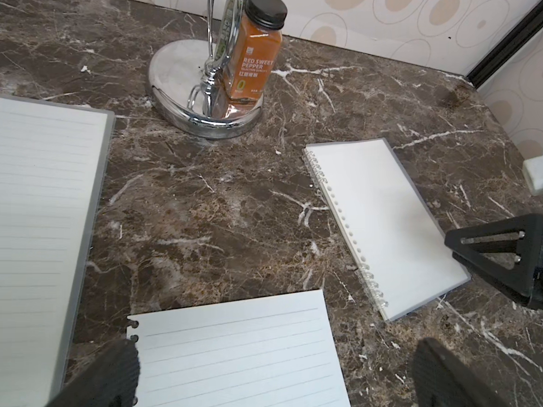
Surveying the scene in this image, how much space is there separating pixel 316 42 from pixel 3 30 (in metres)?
0.47

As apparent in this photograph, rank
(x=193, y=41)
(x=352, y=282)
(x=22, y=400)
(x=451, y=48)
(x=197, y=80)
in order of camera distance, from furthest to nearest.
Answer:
(x=451, y=48) → (x=193, y=41) → (x=197, y=80) → (x=352, y=282) → (x=22, y=400)

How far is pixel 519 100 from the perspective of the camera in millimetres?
674

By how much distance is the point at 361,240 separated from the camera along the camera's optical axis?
35.7 centimetres

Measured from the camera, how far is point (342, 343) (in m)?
0.30

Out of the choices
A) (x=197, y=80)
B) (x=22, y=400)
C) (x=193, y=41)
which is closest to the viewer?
(x=22, y=400)

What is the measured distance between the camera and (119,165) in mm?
304

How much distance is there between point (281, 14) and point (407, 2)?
402 millimetres

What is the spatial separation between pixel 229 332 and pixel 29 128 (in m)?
0.25

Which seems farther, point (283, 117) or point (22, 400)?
point (283, 117)

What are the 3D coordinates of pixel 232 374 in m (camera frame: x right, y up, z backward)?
(-0.031, -0.126, -0.256)

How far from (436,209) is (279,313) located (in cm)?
28.7

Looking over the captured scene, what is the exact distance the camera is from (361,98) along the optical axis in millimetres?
506

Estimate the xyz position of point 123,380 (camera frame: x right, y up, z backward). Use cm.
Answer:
(-4.2, -4.6, -9.1)

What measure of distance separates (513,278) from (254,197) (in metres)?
0.25

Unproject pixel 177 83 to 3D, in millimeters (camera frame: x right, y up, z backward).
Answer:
(-108, 130, -349)

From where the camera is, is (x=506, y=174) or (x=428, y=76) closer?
(x=506, y=174)

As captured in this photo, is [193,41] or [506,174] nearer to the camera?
[193,41]

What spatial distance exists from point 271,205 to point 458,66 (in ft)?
2.17

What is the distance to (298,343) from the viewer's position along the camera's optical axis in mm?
285

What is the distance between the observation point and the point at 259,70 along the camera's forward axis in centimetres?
33.7

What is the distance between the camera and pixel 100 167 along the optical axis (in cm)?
29.1

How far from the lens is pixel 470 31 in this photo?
639 mm
